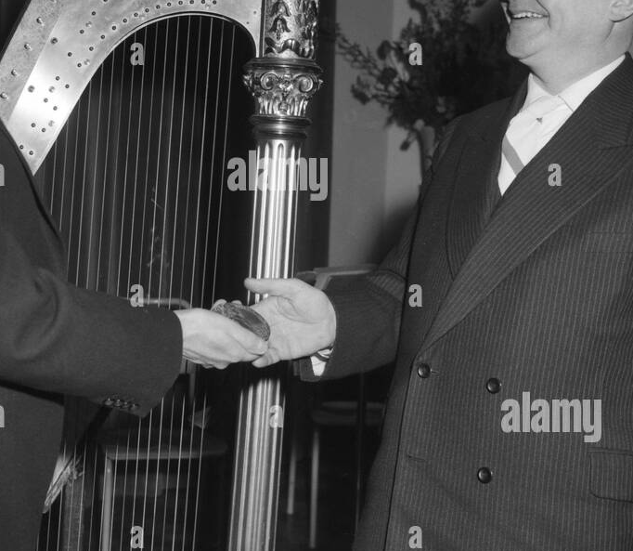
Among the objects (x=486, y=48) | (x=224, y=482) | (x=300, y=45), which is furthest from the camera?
(x=486, y=48)

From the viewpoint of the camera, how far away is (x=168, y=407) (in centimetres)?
413

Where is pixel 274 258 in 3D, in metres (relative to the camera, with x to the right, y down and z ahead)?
(-0.06, -0.03, 1.94)

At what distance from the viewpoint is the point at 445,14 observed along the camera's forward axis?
5.61 metres

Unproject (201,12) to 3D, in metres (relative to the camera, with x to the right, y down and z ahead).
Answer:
(-0.17, -0.39, 1.89)

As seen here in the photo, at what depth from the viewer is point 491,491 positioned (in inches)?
69.3

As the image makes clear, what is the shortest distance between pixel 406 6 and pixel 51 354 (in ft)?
15.0

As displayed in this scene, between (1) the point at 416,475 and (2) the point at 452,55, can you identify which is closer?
(1) the point at 416,475

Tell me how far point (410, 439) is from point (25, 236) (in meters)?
0.61

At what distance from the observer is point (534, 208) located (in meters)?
1.78

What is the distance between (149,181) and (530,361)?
11.4 ft

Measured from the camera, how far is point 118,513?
4.38 metres

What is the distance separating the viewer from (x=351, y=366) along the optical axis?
6.91ft

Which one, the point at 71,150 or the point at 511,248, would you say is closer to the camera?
the point at 511,248

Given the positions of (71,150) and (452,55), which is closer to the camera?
(71,150)

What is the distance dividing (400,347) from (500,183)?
30cm

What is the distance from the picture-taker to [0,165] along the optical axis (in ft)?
5.24

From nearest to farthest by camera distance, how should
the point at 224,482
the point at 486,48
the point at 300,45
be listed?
the point at 300,45, the point at 224,482, the point at 486,48

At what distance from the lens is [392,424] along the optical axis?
188cm

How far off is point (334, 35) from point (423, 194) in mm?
3432

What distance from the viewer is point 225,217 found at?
17.1ft

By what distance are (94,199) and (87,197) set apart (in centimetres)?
25

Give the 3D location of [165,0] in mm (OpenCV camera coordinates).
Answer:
(-224, -409, 1870)
